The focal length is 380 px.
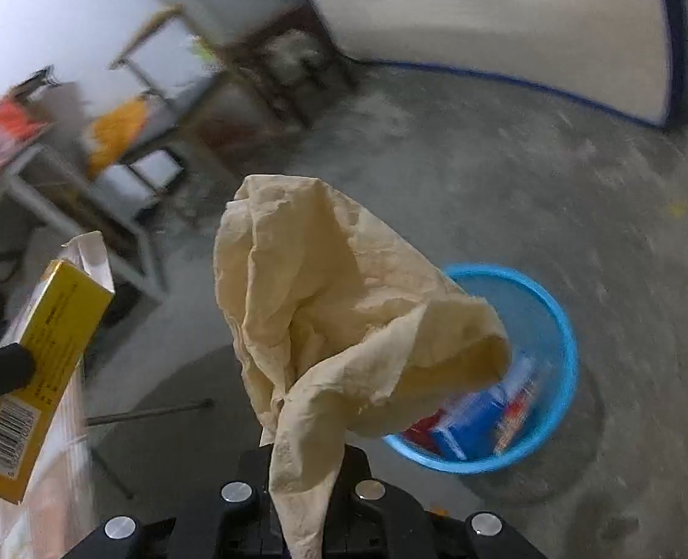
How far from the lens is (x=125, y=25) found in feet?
5.045

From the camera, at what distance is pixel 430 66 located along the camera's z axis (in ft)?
4.112

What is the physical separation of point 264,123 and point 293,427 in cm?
157.0

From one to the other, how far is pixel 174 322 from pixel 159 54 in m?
1.706

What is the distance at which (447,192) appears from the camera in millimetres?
871

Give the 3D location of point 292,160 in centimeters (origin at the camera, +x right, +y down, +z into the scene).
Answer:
(-17.7, -43.1, 130.4)

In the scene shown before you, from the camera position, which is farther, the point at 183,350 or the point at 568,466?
the point at 183,350

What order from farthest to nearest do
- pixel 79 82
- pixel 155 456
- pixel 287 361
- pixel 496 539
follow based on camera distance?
pixel 79 82, pixel 155 456, pixel 287 361, pixel 496 539

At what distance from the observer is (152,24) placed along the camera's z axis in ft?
3.030

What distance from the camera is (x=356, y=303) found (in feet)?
0.351

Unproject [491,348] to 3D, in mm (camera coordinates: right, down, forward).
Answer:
(41, 18, 97)

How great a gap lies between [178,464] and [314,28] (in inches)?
58.10

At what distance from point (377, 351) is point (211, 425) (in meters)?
0.844

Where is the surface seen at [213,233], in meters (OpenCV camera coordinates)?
(-0.459, -0.170, 1.285)

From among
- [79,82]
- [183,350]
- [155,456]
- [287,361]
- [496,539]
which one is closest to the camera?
[496,539]

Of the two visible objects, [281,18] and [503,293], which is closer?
[503,293]

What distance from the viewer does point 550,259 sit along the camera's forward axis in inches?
25.63

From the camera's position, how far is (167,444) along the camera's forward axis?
824mm

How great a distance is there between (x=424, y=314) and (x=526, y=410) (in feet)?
1.279

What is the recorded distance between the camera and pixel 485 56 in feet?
3.281

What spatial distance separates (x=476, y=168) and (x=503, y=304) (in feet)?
1.798

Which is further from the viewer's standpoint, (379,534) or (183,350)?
(183,350)

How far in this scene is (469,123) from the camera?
38.79 inches
